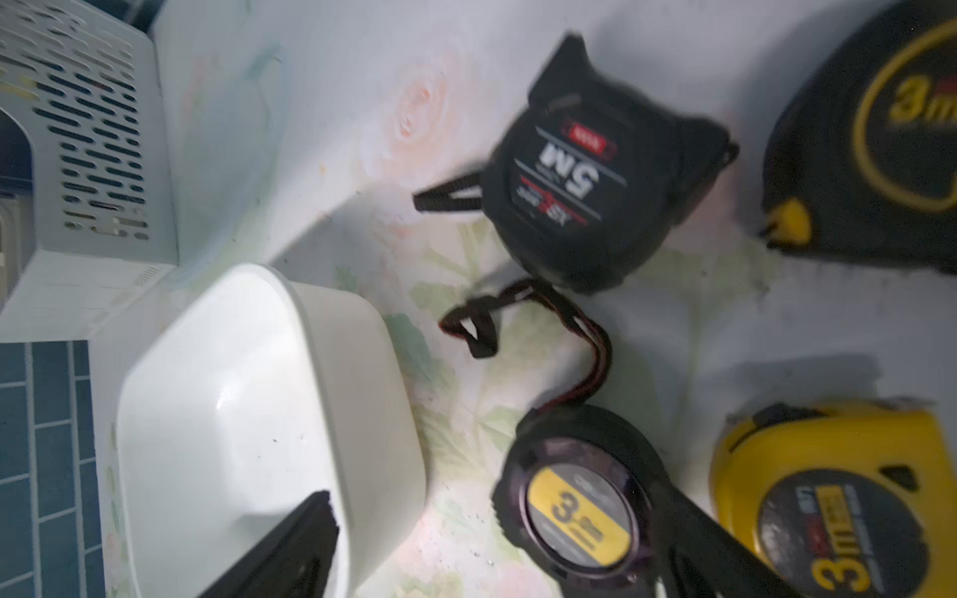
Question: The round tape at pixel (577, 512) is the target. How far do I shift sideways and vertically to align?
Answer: Right by 29 mm; down by 13 mm

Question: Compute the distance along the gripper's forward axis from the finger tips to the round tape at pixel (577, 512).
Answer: Approx. 7 mm

